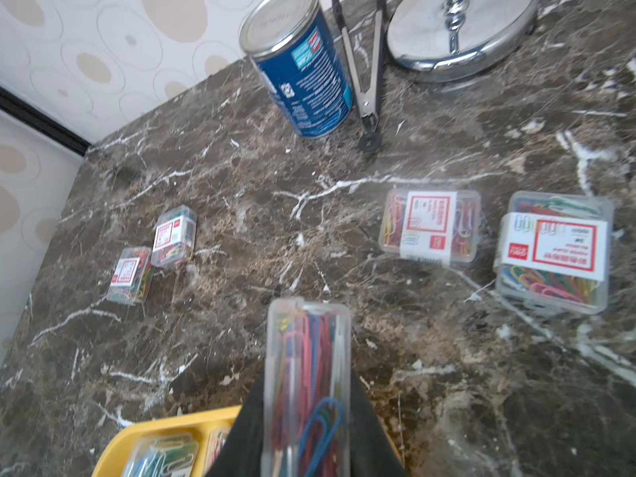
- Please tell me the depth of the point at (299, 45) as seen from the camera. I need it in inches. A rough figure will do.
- 9 inches.
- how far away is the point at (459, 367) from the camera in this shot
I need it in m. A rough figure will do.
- 0.19 meters.
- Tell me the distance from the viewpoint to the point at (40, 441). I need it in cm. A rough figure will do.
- 33 centimeters.
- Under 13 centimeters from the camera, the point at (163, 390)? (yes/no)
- No.
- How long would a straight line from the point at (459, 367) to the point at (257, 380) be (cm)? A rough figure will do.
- 16 centimeters.
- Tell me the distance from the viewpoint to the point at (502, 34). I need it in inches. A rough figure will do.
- 10 inches.
